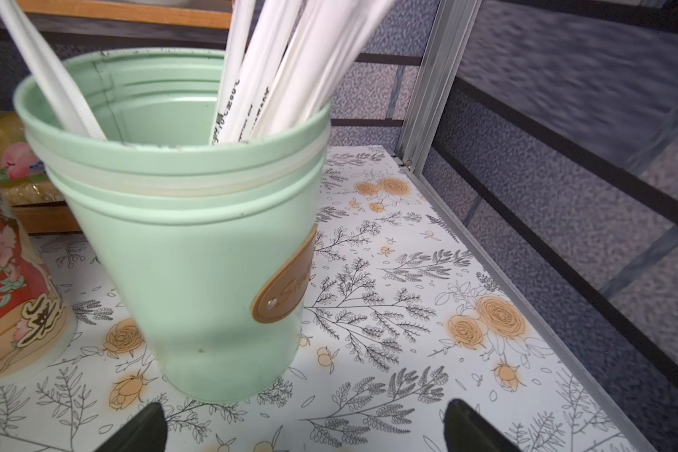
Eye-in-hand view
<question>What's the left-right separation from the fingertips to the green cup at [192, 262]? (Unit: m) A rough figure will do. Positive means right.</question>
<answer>-0.04</answer>
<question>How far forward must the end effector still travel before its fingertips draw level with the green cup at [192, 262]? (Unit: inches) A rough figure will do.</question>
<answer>1</answer>
